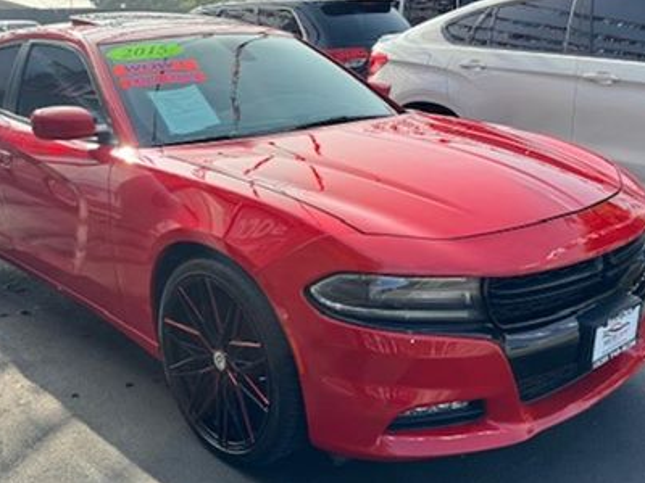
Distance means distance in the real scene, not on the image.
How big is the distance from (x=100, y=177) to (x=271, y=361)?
120cm

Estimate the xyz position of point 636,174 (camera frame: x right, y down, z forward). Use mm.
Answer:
(2074, -444, 4969)

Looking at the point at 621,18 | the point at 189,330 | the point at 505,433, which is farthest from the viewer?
the point at 621,18

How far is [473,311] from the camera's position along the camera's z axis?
2.17 meters

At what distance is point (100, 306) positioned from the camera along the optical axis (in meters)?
3.23

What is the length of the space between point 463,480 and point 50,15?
42556 millimetres

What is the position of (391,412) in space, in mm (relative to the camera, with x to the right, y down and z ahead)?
(201, 510, 2160)

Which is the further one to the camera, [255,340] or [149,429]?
[149,429]

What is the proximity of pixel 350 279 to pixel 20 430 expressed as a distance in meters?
1.64

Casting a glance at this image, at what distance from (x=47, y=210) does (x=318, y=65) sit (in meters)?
1.56

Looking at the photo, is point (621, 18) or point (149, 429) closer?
point (149, 429)

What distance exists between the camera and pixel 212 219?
247cm

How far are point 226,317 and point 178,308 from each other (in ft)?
0.94

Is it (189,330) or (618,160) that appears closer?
(189,330)

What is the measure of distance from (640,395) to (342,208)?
1.68 metres

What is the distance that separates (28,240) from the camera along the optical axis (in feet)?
11.8

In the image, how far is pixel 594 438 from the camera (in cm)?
279

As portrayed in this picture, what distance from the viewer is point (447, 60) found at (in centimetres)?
573

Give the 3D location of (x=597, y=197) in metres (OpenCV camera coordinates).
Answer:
(0.97, -0.16, 2.65)

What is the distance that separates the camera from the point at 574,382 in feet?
8.00

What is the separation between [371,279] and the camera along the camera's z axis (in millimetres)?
2140

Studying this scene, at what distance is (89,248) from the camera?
3127mm

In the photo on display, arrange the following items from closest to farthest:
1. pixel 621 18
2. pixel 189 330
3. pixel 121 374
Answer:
pixel 189 330 < pixel 121 374 < pixel 621 18
